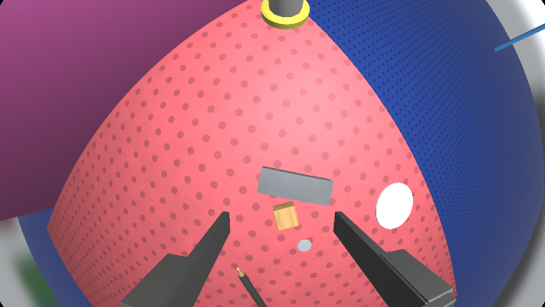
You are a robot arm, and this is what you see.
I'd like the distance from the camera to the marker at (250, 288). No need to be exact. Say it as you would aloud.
two hundred eighty-five millimetres
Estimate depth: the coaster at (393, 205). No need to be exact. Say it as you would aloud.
two hundred ninety-two millimetres
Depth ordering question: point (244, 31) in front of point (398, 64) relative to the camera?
yes
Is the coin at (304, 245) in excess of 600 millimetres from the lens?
no
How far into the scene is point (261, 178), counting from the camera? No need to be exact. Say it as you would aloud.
two hundred sixty-three millimetres
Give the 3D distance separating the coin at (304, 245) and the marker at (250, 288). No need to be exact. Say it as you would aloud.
one hundred twenty-eight millimetres
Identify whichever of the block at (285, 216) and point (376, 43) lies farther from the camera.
point (376, 43)
